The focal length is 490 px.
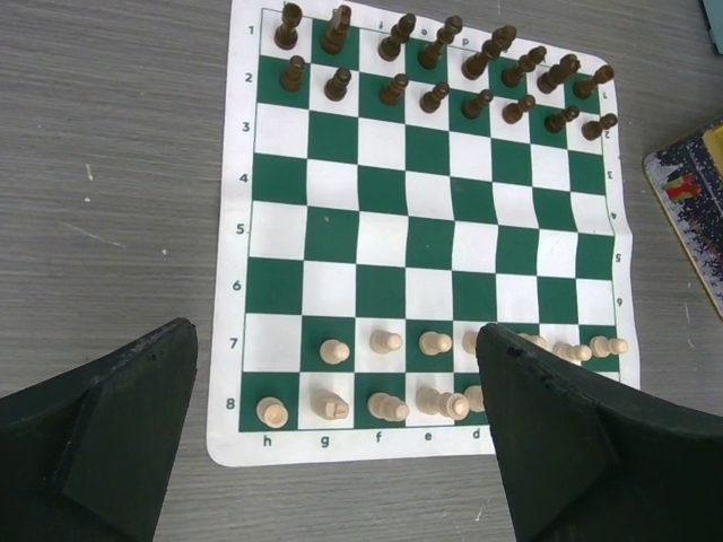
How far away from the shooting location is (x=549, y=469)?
0.10 metres

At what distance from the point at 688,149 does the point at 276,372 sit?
367mm

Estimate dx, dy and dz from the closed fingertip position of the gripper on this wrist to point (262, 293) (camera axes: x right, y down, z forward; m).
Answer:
(-0.056, -0.004, 0.167)

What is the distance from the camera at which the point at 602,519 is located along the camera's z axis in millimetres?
78

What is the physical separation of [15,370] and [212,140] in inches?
7.18

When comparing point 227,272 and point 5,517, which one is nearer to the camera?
point 5,517

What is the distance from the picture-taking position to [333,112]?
35.2cm

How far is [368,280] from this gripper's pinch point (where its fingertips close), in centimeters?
19.2

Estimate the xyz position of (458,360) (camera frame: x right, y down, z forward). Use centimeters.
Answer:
(6.9, 6.4, 35.2)

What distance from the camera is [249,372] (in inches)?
12.02

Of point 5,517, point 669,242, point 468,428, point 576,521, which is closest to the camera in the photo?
point 5,517

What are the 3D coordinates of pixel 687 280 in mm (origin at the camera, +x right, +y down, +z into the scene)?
(286, 8, 435)

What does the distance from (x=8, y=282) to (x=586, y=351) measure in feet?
1.25

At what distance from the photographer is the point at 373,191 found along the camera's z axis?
35.2cm

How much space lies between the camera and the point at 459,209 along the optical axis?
1.214ft

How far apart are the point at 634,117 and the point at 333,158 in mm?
290

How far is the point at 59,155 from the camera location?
0.956 feet

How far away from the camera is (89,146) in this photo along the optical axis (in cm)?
29.8

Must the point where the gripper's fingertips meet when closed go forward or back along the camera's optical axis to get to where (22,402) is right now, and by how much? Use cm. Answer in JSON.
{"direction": "back", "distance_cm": 6.9}

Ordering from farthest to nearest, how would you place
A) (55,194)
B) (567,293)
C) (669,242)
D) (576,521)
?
(669,242), (567,293), (55,194), (576,521)

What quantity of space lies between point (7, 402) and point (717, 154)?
56.7cm

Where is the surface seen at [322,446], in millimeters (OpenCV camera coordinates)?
(-25, 113, 312)

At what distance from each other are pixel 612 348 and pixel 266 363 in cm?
25.5

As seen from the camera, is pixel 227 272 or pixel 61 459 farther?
pixel 227 272

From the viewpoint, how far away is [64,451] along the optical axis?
7.6cm

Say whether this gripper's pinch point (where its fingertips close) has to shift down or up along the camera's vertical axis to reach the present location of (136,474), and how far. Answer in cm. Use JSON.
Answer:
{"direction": "down", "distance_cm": 2.5}

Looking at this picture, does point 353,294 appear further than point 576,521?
Yes
